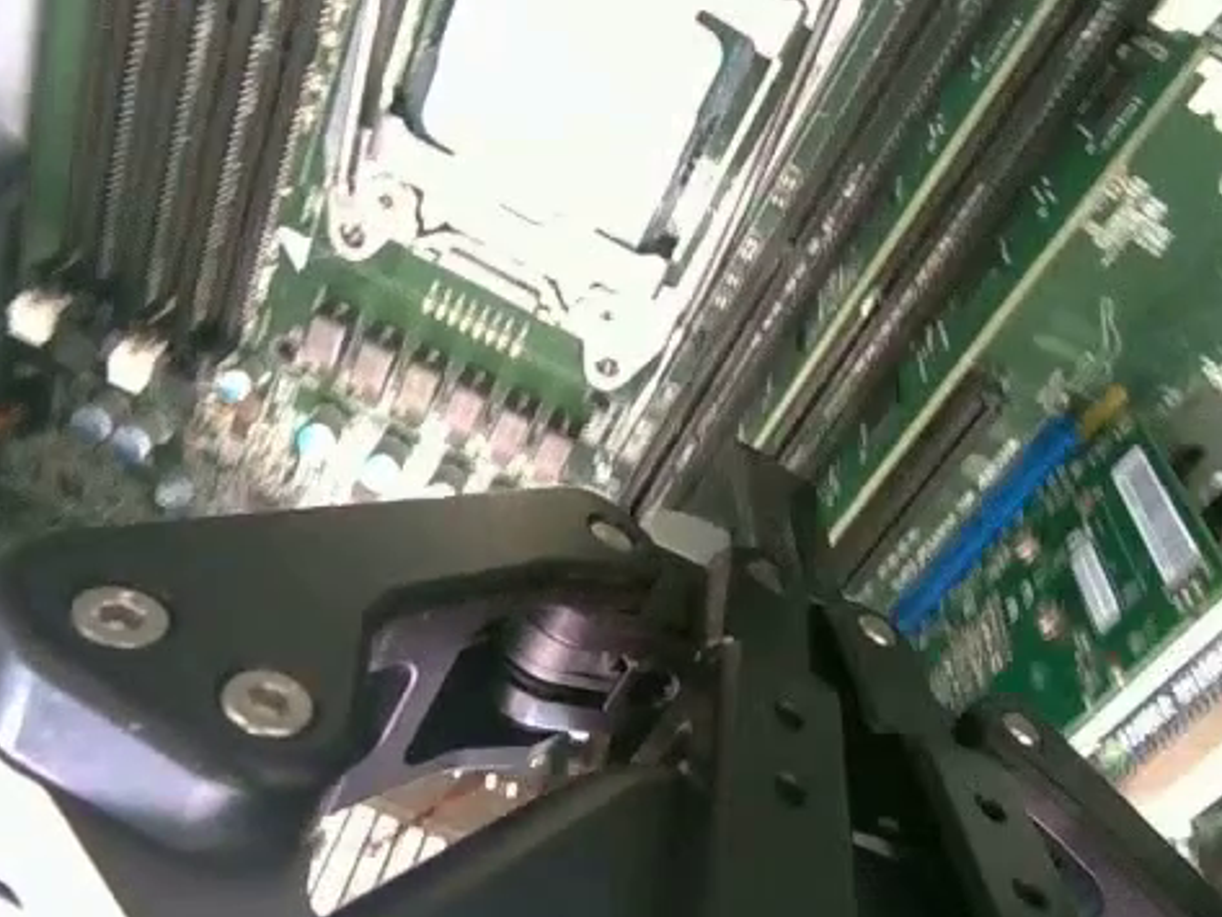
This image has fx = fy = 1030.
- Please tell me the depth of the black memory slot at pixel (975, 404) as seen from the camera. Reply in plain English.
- That's 20.2 cm.
